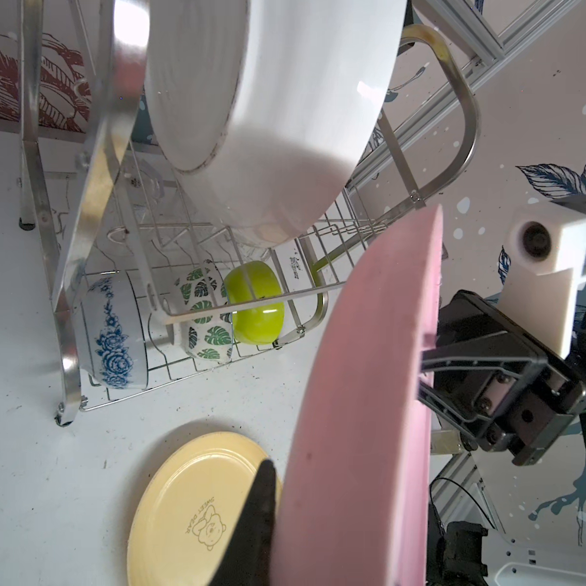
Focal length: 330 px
### Taking the dish rack at (73,230) as the fixed target, in which direction, right or left, must the lime-green small bowl at (256,324) travel within the frame?
left

### does moving the dish rack at (73,230) to the lime-green small bowl at (256,324) mean bringing it closer to the camera or farther from the camera?
farther

### Considering only the image's vertical axis, to reach the lime-green small bowl at (256,324), which way does the dish rack at (73,230) need to move?
down

